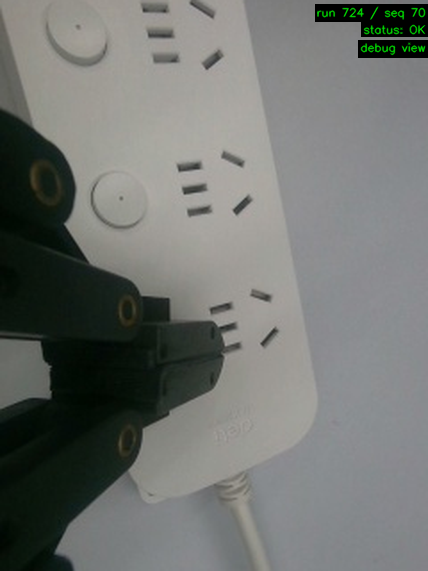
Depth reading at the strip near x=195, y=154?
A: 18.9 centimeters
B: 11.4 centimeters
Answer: B
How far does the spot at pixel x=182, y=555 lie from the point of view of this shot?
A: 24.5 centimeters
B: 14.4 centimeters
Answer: B
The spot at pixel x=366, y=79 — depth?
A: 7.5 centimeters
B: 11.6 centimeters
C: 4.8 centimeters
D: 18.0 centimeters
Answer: D
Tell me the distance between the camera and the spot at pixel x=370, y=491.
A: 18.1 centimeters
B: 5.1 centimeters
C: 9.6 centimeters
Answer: A
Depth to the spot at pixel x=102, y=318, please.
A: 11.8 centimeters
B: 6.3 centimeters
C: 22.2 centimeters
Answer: B
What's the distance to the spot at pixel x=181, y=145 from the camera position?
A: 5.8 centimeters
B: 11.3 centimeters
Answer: B
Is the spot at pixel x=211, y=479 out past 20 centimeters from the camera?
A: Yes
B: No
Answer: B
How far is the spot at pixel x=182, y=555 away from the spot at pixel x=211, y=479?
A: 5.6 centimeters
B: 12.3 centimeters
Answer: A
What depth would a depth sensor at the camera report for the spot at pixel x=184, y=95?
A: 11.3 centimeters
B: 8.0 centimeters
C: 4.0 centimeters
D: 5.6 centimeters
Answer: A
